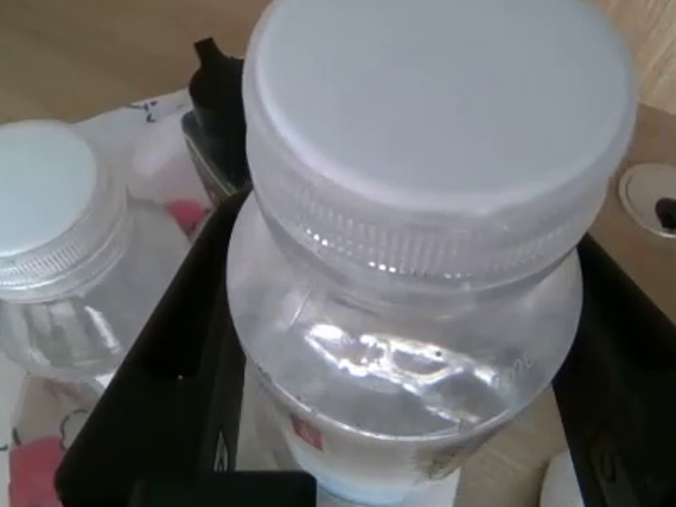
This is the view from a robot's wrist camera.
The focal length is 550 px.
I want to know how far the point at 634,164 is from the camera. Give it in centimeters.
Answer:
about 33.3 cm
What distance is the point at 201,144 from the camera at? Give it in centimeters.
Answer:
about 23.8 cm
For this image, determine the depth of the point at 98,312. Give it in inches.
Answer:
about 6.1 in
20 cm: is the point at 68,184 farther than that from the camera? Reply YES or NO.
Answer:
NO
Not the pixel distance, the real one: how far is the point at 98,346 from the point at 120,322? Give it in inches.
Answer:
about 0.4 in
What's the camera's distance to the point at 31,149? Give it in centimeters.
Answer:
about 14.5 cm
